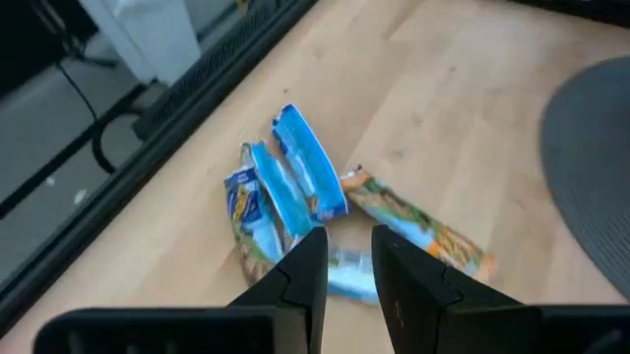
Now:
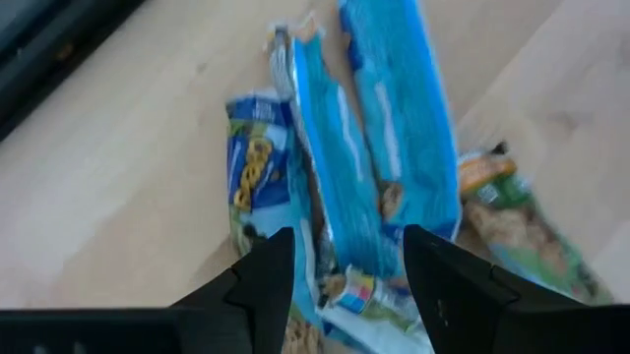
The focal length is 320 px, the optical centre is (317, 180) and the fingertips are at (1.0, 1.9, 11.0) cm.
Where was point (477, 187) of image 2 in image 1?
[354, 187]
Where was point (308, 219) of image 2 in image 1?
[274, 224]
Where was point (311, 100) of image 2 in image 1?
[264, 166]
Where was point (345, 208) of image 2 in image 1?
[291, 213]
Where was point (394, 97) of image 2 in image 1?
[305, 160]
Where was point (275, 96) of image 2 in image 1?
[246, 168]
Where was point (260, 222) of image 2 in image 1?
[246, 225]
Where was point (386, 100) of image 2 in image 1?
[301, 162]
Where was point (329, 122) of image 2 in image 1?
[274, 173]
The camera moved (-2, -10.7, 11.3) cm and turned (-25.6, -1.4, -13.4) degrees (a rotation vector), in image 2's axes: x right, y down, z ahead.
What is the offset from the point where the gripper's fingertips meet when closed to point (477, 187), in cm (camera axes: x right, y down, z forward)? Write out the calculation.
Match in image 1: (354, 187)
Lens distortion: small
Corrected for the turn = (354, 187) rotated by (25.6, 1.4, 13.4) degrees = (381, 47)
Disparity in y = 47 - 187 = -140 px
Pixels from centre = 47 - 180 = -133 px
Depth = (focal length · move down - pixels from centre · move ahead) / disparity = (320 · (-10.7) - (-133) · 11.3) / (-140) = (-3424 - (-1502.9)) / (-140) = -1921.1 / (-140) = 13.7 cm
Right of the camera = (x - centre x) · depth / focal length = (477 - 317) · 13.7 / 320 = 6.8 cm
Down from the camera = (y - centre y) · depth / focal length = (187 - 180) · 13.7 / 320 = 0.3 cm
From the fingertips = (right, down, depth) - fingertips = (6.8, 0.3, 13.7) - (1.0, 1.9, 11.0) = (5.8, -1.6, 2.7) cm
Would closing now pinch that exact spot? no
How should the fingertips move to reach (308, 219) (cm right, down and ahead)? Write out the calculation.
Match in image 1: (274, 224)
Lens distortion: small
Corrected for the turn = (274, 224) rotated by (25.6, 1.4, 13.4) degrees = (288, 68)
Disparity in y = 68 - 219 = -151 px
Pixels from centre = 68 - 180 = -112 px
Depth = (focal length · move down - pixels from centre · move ahead) / disparity = (320 · (-10.7) - (-112) · 11.3) / (-151) = (-3424 - (-1265.6)) / (-151) = -2158.4 / (-151) = 14.3 cm
Right of the camera = (x - centre x) · depth / focal length = (308 - 317) · 14.3 / 320 = -0.4 cm
Down from the camera = (y - centre y) · depth / focal length = (219 - 180) · 14.3 / 320 = 1.7 cm
From the fingertips = (right, down, depth) - fingertips = (-0.4, 1.7, 14.3) - (1.0, 1.9, 11.0) = (-1.4, -0.2, 3.3) cm
Would closing now pinch that exact spot? no
